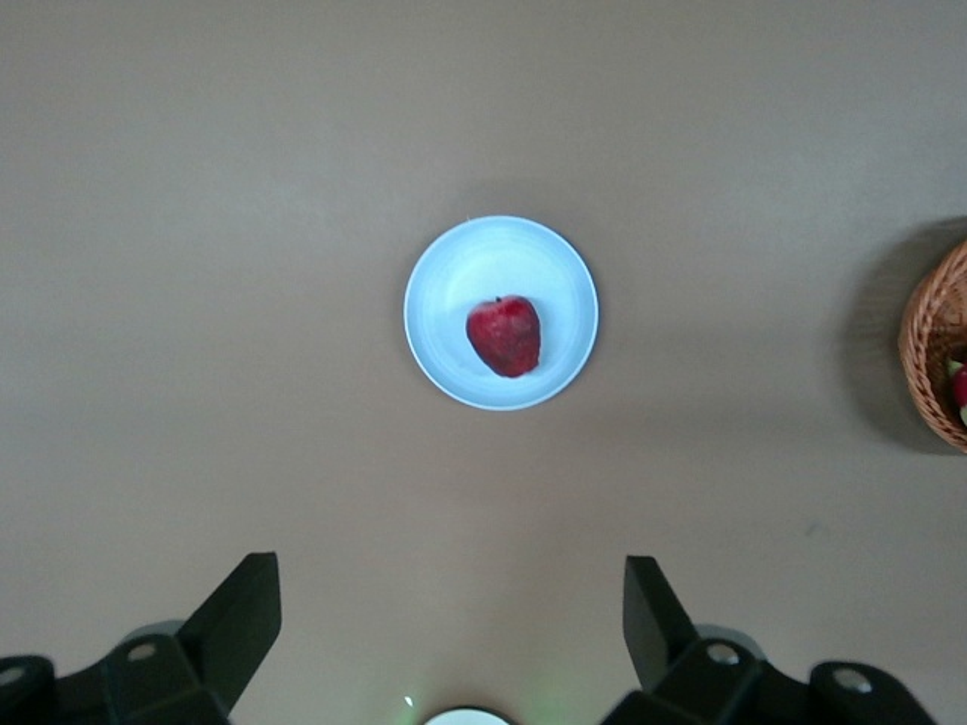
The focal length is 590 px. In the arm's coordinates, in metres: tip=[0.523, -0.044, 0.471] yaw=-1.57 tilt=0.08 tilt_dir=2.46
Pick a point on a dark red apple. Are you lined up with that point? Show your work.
Dark red apple: pixel (505, 323)
Where the gripper would land: (499, 367)
Offset right in the picture: about 0.006 m
Offset up in the picture: about 0.044 m
Picture right, in the arm's axes = (cos(yaw), sin(yaw)) = (cos(-1.57), sin(-1.57)) = (0.001, -1.000)
Picture up, in the arm's axes = (-sin(yaw), cos(yaw)) = (1.000, 0.001)
Move = offset right * picture right + offset up * picture up = 0.006 * (0.001, -1.000) + 0.044 * (1.000, 0.001) = (0.044, -0.006) m
New position = tip + move = (0.523, -0.044) + (0.044, -0.006) = (0.567, -0.050) m
Distance to move = sqrt(0.044^2 + (-0.006)^2) = 0.044 m
Lined up (within 0.02 m)? 0.044 >= 0.02, so no
